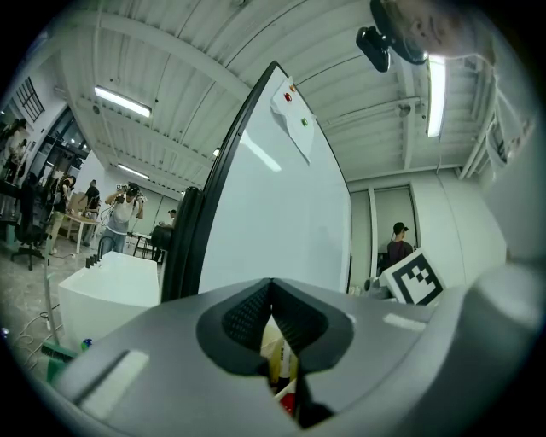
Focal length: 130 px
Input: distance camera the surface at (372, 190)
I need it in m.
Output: 2.08
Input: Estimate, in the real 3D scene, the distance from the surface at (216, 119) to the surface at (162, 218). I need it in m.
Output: 3.84
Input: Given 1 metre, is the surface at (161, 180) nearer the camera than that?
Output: no
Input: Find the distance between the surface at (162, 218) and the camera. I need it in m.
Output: 3.61
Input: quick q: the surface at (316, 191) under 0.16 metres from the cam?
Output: no
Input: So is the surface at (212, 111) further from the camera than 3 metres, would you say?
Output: no
